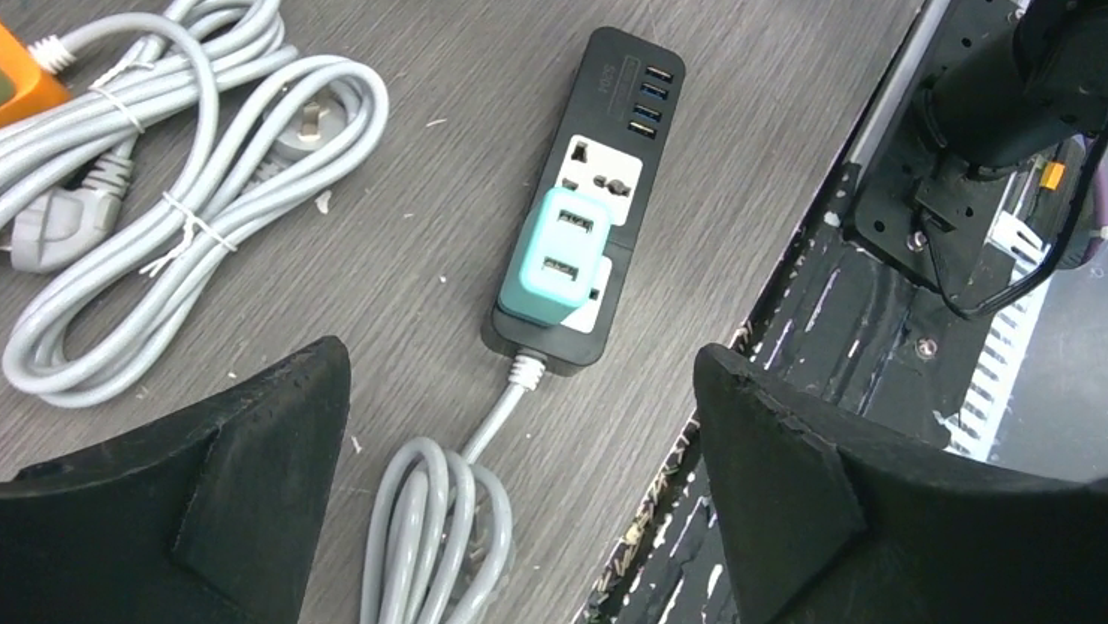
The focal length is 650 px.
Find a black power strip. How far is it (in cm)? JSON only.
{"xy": [630, 80], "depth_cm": 29.6}
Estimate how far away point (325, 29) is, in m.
0.31
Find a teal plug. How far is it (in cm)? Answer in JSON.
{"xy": [551, 277], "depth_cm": 21.7}
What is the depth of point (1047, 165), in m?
0.37
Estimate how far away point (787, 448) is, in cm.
9.4
